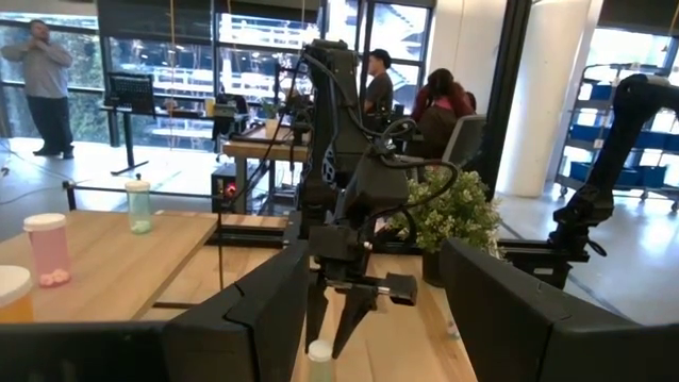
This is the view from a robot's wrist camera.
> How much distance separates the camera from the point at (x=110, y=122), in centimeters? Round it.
About 397 centimeters
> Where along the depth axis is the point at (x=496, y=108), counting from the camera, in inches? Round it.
About 27 inches
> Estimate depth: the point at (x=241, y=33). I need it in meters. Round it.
About 3.89 meters
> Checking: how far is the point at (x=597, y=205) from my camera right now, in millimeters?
About 752 millimeters
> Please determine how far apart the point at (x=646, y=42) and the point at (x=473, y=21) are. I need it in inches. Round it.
About 89 inches
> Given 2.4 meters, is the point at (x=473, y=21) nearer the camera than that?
Nope
